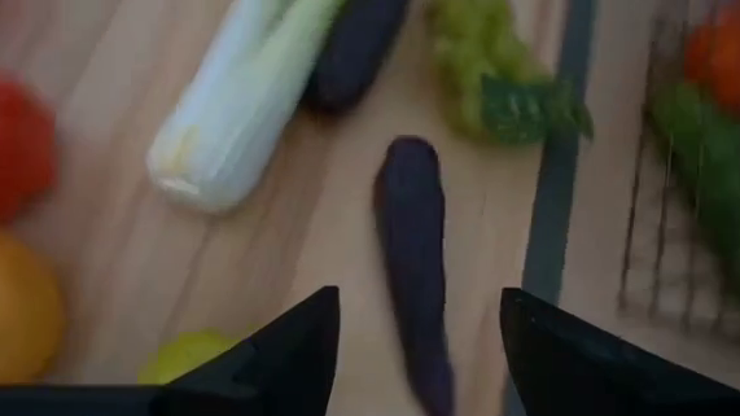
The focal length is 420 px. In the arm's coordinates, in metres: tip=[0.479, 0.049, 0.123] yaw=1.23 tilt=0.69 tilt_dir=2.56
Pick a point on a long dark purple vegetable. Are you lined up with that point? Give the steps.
Long dark purple vegetable: pixel (412, 259)
Going straight down, the gripper lands at: (366, 343)
Error right in the image ≈ 0.020 m
Error up in the image ≈ 0.040 m
Image right, in the arm's axes = (cos(yaw), sin(yaw)) = (cos(1.23), sin(1.23)) = (0.334, 0.942)
Image up, in the arm's axes = (-sin(yaw), cos(yaw)) = (-0.942, 0.334)
Move = error right × image right + error up × image up = 0.020 × (0.334, 0.942) + 0.040 × (-0.942, 0.334) = (-0.031, 0.032) m
New position = tip + move = (0.479, 0.049) + (-0.031, 0.032) = (0.448, 0.081) m
Distance to move = √((-0.031)² + 0.032²) = 0.045 m
Lined up (within 0.02 m)? 0.045 ≥ 0.02, so no
